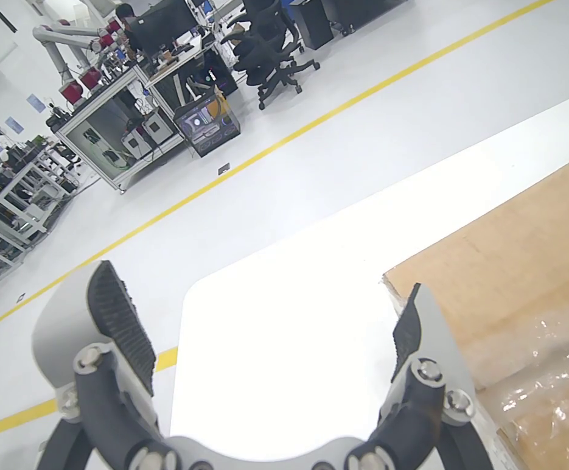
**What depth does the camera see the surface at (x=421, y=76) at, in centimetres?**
202.4 cm

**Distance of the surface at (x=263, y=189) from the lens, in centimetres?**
196.5 cm

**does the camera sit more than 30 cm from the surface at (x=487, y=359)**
Nope

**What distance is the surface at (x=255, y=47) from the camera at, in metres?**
2.671 m

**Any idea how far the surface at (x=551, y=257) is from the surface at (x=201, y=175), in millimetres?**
2593 mm

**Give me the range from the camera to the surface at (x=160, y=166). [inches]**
128.0 in

